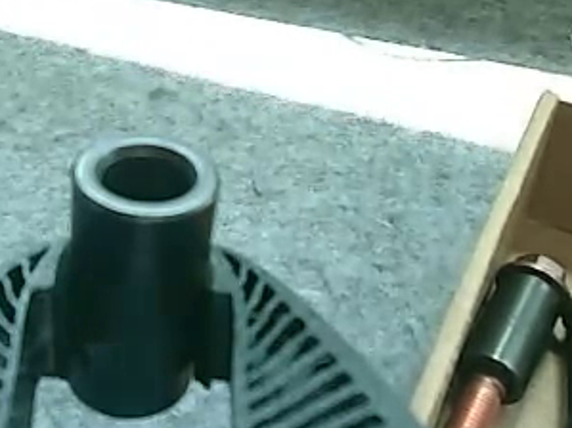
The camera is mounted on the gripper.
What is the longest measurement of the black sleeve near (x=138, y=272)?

I make the black sleeve near (x=138, y=272) about 4.0 centimetres.

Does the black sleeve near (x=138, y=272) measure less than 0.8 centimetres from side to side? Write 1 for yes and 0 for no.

0

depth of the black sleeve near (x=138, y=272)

Maybe 11.0 centimetres.

